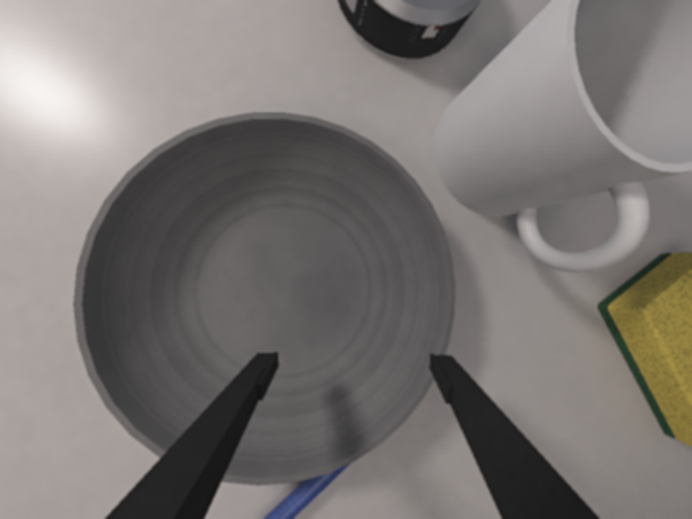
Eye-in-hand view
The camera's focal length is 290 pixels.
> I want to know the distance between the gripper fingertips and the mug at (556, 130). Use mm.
119
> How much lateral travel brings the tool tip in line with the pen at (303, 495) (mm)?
26 left
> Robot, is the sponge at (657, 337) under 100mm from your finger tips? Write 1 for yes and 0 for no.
0
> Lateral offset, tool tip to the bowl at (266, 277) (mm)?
48 left
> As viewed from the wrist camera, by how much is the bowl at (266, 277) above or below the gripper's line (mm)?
25 up
